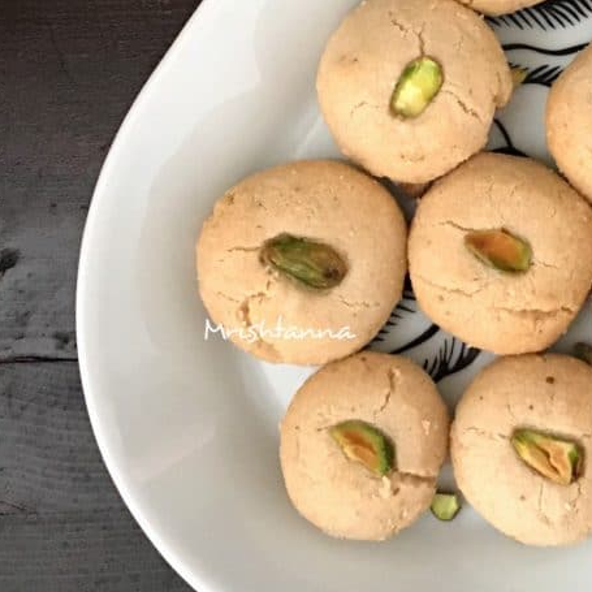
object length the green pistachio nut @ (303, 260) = 0.017m
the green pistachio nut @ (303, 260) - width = 0.008m
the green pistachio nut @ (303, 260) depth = 0.346m
